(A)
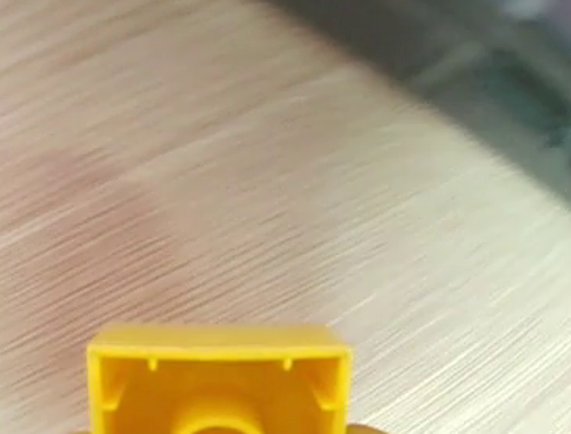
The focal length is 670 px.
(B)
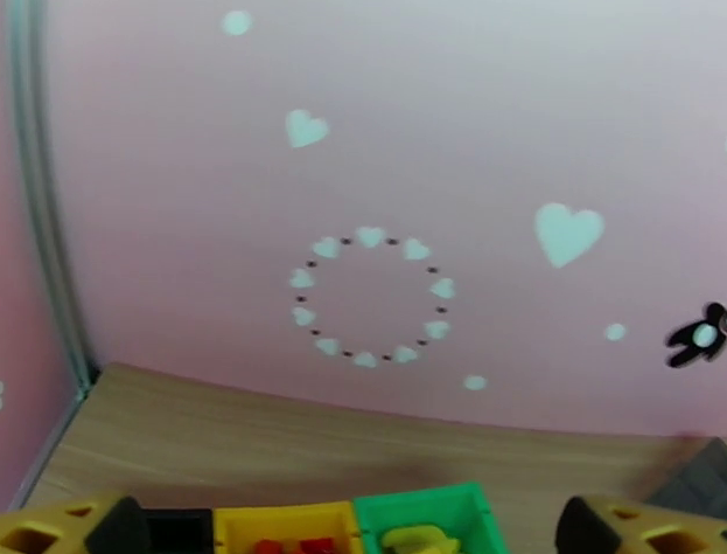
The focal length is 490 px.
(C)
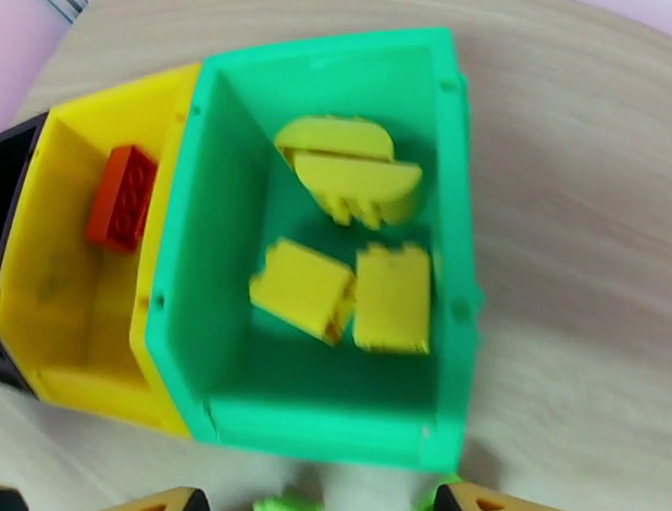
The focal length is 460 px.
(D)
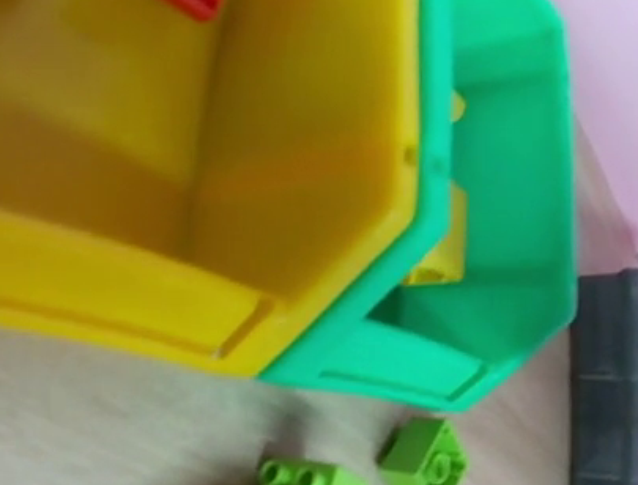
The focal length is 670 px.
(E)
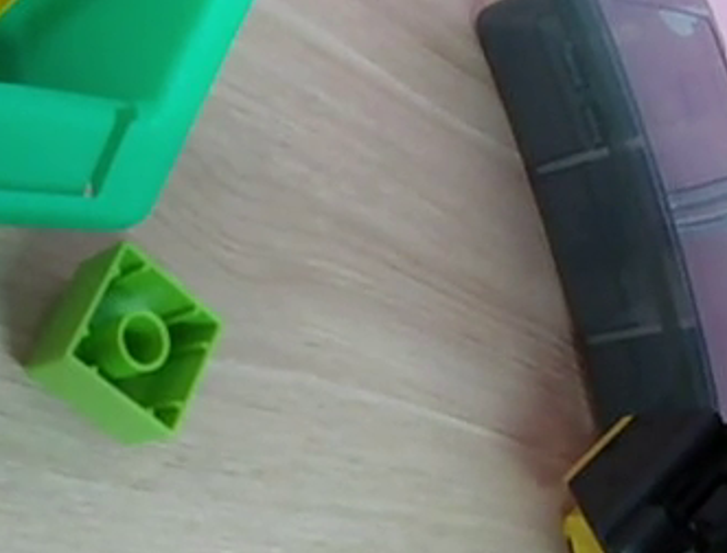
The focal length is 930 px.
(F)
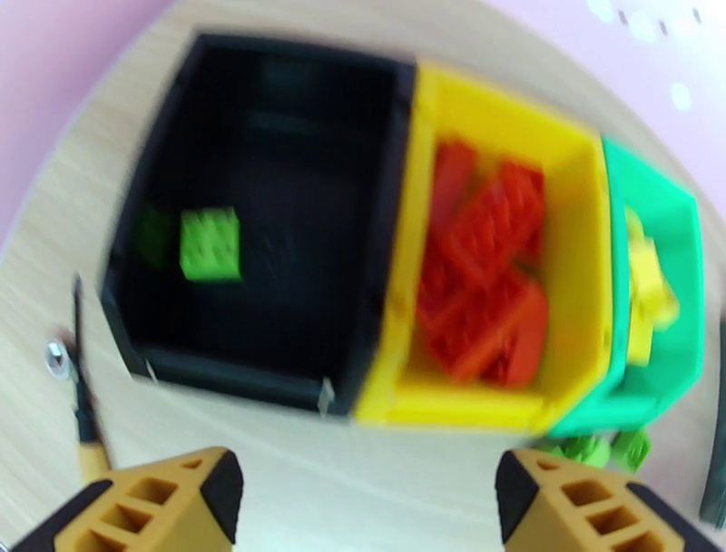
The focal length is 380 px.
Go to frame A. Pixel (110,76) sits 13.3 centimeters from the camera.
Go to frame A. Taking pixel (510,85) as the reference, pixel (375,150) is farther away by 3.8 centimeters.
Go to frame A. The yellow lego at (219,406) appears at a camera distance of 7.5 centimeters.
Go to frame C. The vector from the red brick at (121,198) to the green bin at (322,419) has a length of 18.3 centimeters.
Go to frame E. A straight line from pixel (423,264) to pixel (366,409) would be 6.1 centimeters long.
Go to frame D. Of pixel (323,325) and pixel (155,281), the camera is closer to pixel (155,281).
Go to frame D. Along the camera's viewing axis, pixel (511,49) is 28.5 centimeters out.
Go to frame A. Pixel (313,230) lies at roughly 13.9 centimeters from the camera.
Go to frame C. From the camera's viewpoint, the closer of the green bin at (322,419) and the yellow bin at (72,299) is the green bin.
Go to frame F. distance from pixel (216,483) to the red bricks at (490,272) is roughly 16.2 centimeters
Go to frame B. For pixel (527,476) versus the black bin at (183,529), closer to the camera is the black bin at (183,529).
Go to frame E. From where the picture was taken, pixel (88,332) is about 19.2 centimeters away.
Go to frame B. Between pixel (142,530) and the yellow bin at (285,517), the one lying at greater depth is the yellow bin at (285,517).
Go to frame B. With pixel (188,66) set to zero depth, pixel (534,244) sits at 6.1 centimeters.
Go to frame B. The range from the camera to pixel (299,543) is 40.0 centimeters.
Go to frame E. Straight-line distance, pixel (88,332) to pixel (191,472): 5.0 centimeters.
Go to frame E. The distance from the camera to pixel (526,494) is 33.3 centimeters.
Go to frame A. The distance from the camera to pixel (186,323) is 13.3 centimeters.
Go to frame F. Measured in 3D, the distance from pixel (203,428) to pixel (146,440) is 4.2 centimeters.
